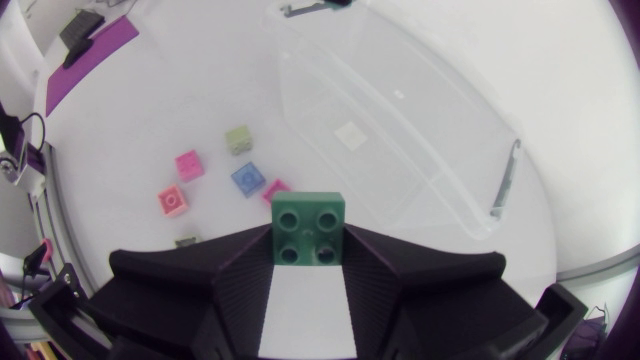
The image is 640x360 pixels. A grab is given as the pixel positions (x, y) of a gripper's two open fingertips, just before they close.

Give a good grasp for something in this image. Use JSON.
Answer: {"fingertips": [[159, 212], [192, 193]]}

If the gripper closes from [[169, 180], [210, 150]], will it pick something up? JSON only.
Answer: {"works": true}

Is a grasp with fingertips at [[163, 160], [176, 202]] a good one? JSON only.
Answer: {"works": false, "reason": "misses"}

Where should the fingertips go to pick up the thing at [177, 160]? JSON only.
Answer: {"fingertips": [[174, 176], [207, 159]]}

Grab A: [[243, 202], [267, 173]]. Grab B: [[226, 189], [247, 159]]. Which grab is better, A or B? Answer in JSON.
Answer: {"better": "A", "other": "slips"}

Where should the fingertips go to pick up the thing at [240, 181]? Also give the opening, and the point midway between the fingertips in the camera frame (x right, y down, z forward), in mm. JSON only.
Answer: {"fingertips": [[232, 194], [266, 170]], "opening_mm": 54, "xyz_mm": [-79, 18, 284]}

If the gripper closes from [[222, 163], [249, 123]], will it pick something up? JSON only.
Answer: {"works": false, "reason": "blocked"}

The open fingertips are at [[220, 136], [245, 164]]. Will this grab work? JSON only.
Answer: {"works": true}

